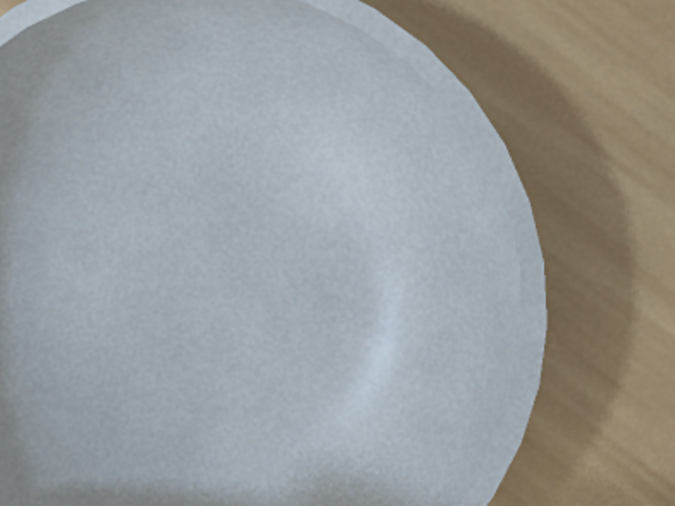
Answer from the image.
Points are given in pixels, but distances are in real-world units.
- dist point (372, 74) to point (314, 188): 2 cm
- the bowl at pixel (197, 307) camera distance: 15 cm
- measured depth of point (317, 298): 15 cm
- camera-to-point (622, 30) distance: 15 cm
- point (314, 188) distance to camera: 15 cm
